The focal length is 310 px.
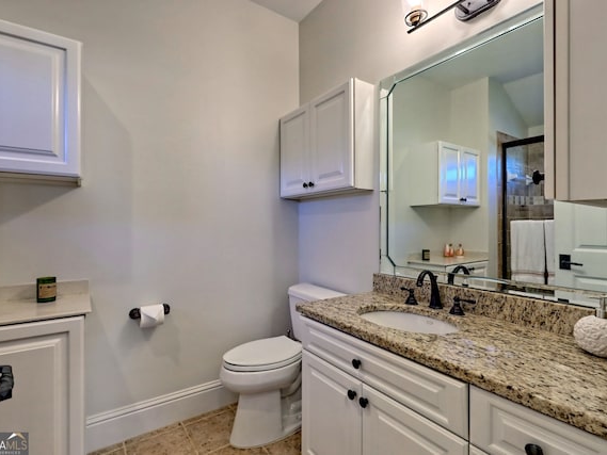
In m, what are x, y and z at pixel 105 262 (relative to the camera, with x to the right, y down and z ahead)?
(-1.11, 0.20, 1.74)

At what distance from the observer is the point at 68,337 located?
4.11ft

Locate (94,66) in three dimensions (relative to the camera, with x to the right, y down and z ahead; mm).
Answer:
(-1146, -883, 1705)

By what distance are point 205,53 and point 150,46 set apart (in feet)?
1.09

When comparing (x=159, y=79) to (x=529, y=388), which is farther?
(x=159, y=79)

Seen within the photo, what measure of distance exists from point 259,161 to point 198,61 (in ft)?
2.45

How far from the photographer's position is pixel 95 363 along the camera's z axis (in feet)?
5.61

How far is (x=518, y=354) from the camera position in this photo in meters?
0.93

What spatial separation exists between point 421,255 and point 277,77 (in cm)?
169

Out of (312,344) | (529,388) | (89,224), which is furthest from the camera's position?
(89,224)

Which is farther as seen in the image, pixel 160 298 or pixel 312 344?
pixel 160 298

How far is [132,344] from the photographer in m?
1.82

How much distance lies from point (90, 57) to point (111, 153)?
52cm

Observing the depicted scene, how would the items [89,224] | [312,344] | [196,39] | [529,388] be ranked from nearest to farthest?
[529,388] < [312,344] < [89,224] < [196,39]

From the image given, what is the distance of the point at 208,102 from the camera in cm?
207

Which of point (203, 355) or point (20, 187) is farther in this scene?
point (203, 355)

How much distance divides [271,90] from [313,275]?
1422 mm

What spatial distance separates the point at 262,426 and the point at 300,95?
2.28 m

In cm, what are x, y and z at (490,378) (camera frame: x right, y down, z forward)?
(47, 38, 79)

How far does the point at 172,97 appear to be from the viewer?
1947 millimetres

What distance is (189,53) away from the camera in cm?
201

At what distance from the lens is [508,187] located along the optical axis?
52.5 inches

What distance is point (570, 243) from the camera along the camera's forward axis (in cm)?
115
